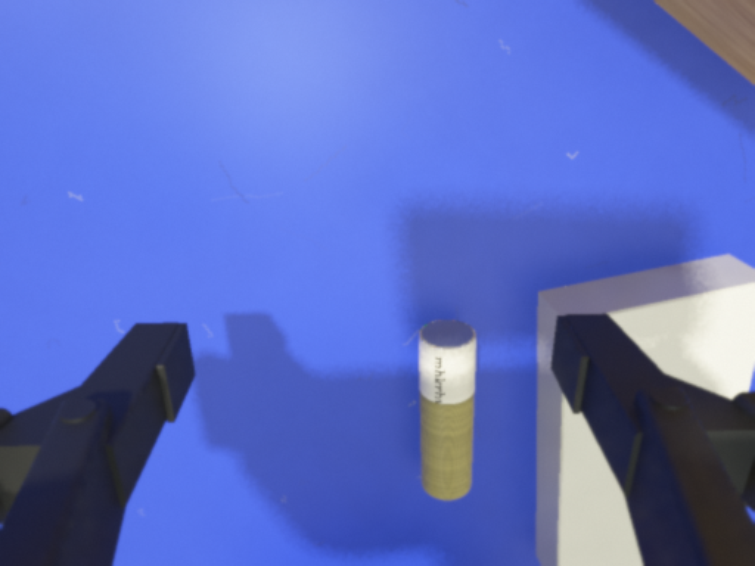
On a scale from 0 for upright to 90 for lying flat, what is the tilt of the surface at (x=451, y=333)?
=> approx. 0 deg
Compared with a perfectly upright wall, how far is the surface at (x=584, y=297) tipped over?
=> approx. 0 deg
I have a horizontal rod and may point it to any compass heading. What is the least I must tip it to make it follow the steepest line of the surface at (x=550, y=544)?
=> approx. 89 deg
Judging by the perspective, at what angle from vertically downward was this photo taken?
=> approx. 29 deg
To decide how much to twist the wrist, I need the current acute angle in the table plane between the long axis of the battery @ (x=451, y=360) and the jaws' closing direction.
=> approx. 88 deg
